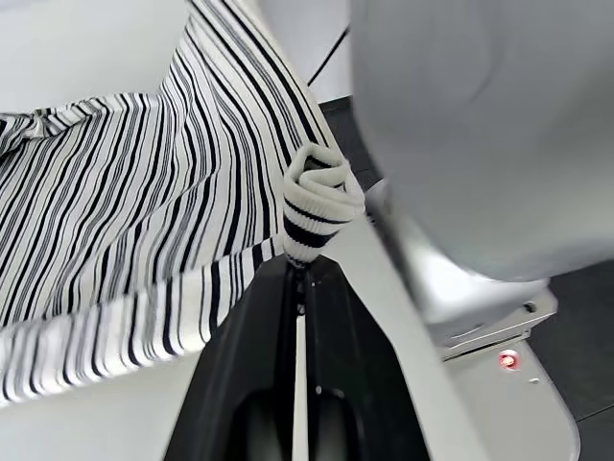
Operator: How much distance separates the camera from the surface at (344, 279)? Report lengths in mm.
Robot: around 74 mm
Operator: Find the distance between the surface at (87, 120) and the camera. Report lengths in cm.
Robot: around 28.8 cm
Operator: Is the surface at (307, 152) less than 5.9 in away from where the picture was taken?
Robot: yes
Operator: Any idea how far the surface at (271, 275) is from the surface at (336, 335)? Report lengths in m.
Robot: around 0.024 m
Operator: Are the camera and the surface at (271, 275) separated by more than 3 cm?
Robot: yes
